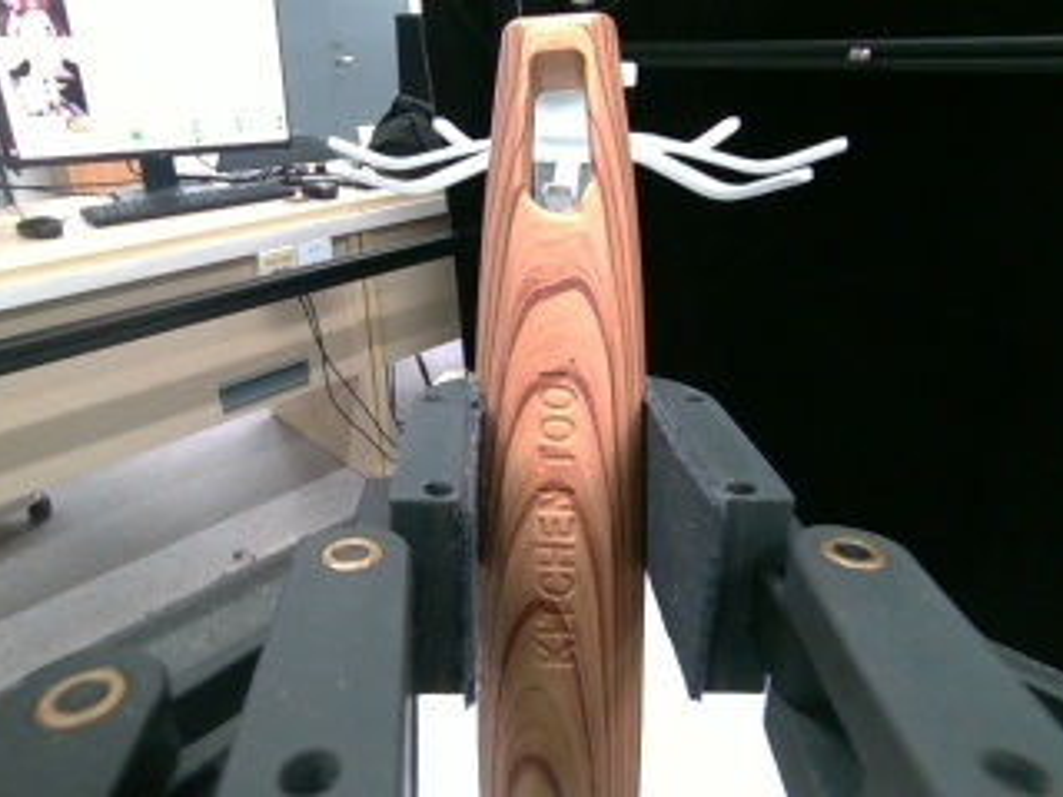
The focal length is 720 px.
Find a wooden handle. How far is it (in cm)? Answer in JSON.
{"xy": [563, 373], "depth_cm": 9.4}
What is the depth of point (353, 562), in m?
0.068
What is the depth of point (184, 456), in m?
2.079
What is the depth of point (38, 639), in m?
1.462
